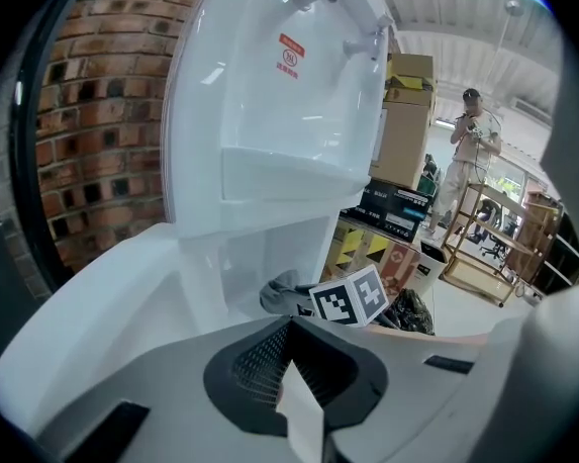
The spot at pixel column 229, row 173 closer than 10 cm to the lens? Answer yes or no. Yes.
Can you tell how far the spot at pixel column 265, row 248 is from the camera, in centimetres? 41.6 cm.
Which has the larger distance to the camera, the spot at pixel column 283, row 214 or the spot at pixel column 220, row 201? The spot at pixel column 283, row 214.
